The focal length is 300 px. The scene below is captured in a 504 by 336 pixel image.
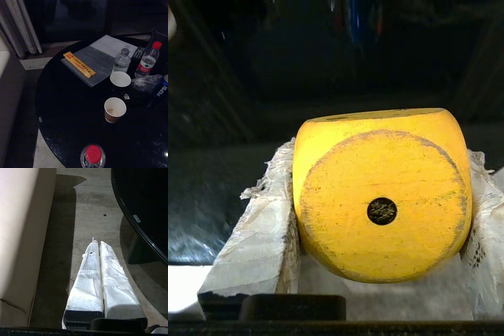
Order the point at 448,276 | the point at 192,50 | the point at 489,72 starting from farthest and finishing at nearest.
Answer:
1. the point at 448,276
2. the point at 192,50
3. the point at 489,72

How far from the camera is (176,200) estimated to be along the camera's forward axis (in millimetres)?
277

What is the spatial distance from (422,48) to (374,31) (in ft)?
0.182

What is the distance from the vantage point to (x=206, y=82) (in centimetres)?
32.3

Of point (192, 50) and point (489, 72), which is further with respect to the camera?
point (192, 50)

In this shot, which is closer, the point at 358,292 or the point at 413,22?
the point at 413,22

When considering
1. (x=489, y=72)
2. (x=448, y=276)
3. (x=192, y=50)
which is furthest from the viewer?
(x=448, y=276)

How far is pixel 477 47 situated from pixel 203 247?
0.330 meters

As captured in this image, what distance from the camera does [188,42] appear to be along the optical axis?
1.132 ft

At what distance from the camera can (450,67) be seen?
30.4 cm

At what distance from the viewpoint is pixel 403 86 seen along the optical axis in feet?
0.989

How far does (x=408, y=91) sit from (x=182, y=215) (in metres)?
0.242

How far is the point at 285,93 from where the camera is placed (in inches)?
12.20

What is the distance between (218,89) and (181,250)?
16.3cm

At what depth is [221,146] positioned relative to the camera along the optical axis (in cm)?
29.4

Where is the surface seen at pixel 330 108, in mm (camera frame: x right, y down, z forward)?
(-6, -58, 299)

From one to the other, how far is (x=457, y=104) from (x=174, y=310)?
26.22 inches

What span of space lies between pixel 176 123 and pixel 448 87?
27.5 cm

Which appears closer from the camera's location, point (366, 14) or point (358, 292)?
point (366, 14)

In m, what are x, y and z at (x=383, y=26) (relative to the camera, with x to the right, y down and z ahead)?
(0.053, -0.155, 0.328)

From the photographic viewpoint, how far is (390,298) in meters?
0.598

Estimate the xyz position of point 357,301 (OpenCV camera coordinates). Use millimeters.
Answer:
(43, 269, 603)

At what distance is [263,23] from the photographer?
1.129 ft
